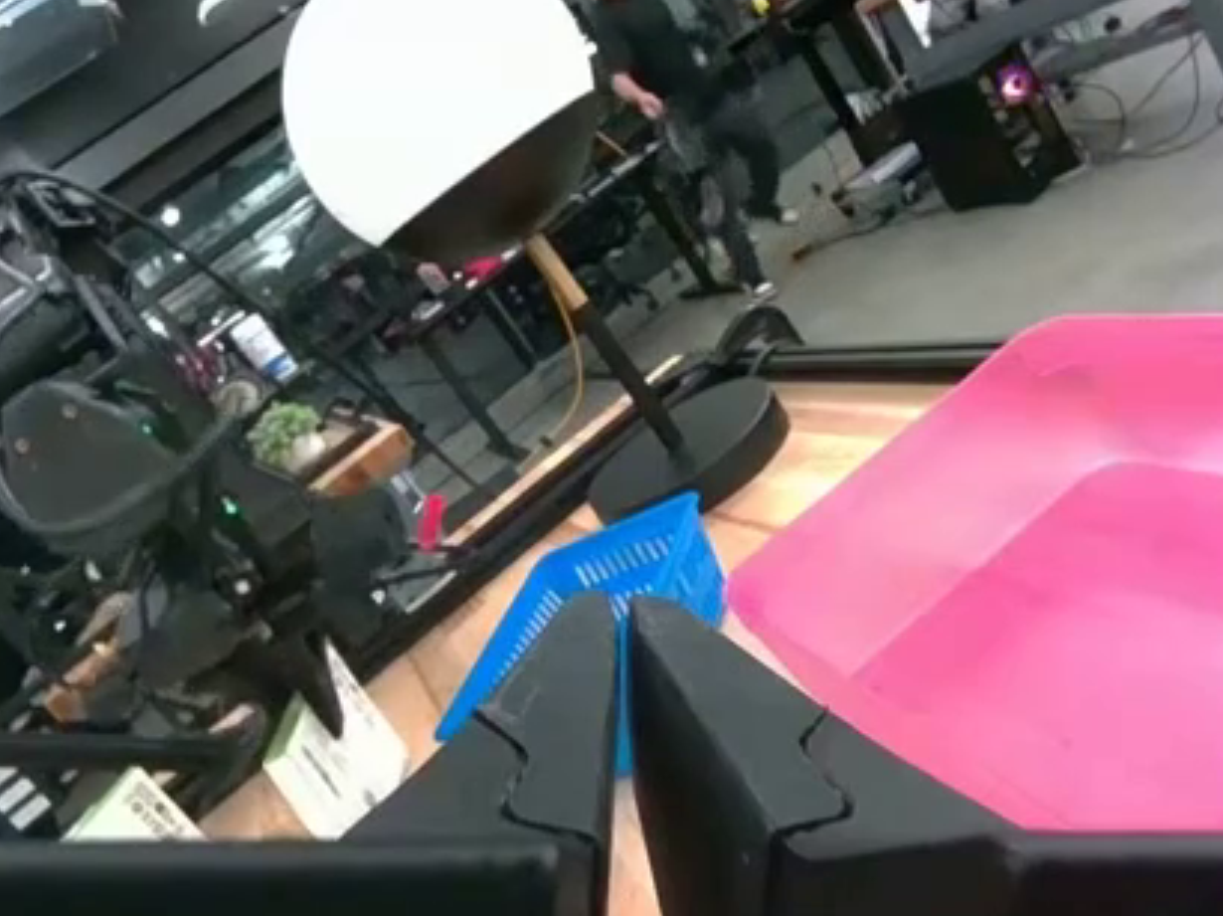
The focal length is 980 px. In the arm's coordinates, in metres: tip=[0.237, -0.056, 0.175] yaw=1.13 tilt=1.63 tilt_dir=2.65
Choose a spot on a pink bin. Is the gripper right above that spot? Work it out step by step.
Pink bin: at (1135, 598)
Where the gripper would land: below the image
Gap right in the image ≈ 0.106 m
Gap up in the image ≈ 0.215 m
Image right, in the arm's axes = (cos(yaw), sin(yaw)) = (cos(1.13), sin(1.13)) = (0.427, 0.904)
Image up, in the arm's axes = (-sin(yaw), cos(yaw)) = (-0.904, 0.427)
Move = gap right × image right + gap up × image up = 0.106 × (0.427, 0.904) + 0.215 × (-0.904, 0.427) = (-0.149, 0.188) m
Target = tip + move = (0.237, -0.056) + (-0.149, 0.188) = (0.088, 0.132) m
Distance to move = √((-0.149)² + 0.188²) = 0.240 m
Lined up (within 0.02 m)? 0.240 ≥ 0.02, so no
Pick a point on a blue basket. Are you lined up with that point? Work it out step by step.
Blue basket: at (645, 556)
Where the gripper would land: below the image
Gap right in the image ≈ -0.049 m
Gap up in the image ≈ 0.399 m
Image right, in the arm's axes = (cos(yaw), sin(yaw)) = (cos(1.13), sin(1.13)) = (0.427, 0.904)
Image up, in the arm's axes = (-sin(yaw), cos(yaw)) = (-0.904, 0.427)
Move = gap right × image right + gap up × image up = -0.049 × (0.427, 0.904) + 0.399 × (-0.904, 0.427) = (-0.382, 0.126) m
Target = tip + move = (0.237, -0.056) + (-0.382, 0.126) = (-0.145, 0.070) m
Distance to move = √((-0.382)² + 0.126²) = 0.402 m
Lined up (within 0.02 m)? 0.402 ≥ 0.02, so no
